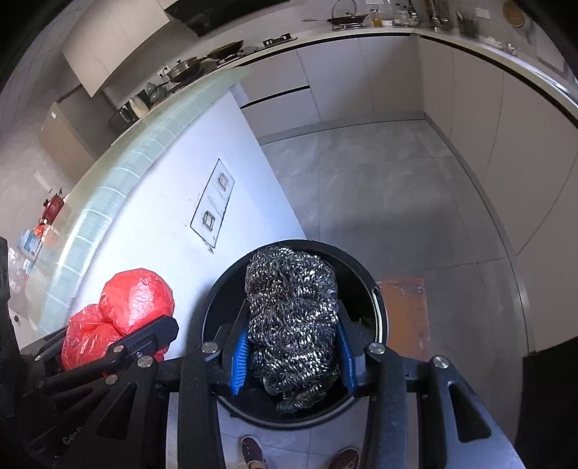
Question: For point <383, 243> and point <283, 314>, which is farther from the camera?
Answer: point <383, 243>

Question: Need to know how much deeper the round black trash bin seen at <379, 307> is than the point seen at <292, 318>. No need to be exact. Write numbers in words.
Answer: twelve centimetres

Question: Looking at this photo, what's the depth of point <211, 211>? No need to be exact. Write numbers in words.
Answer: forty-one centimetres

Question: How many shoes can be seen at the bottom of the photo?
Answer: Two shoes

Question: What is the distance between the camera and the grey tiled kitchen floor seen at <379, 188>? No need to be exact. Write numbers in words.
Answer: one hundred thirteen centimetres

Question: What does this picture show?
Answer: A gripper holds a crinkled, shiny dark silver object over a round black bin on a kitchen floor, with a red crumpled item at the left and counters around the room.

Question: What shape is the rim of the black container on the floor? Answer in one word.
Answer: Round

